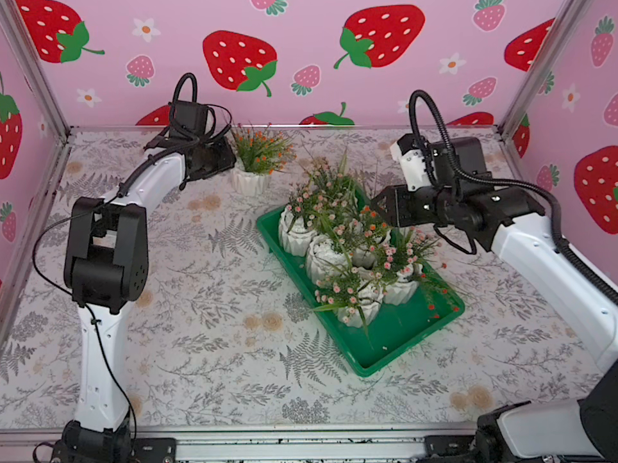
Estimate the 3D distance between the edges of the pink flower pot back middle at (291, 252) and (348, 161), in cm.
22.3
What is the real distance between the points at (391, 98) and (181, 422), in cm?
87.5
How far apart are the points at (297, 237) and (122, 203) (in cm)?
42.9
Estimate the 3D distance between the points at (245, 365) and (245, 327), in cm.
7.1
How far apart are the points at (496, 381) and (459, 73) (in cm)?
69.1
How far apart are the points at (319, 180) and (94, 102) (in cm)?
63.6
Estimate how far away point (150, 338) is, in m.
0.888
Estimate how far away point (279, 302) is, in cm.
93.5
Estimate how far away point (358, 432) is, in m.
0.790
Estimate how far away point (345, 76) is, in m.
1.149
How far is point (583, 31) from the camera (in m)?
0.991
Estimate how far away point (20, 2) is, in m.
0.996
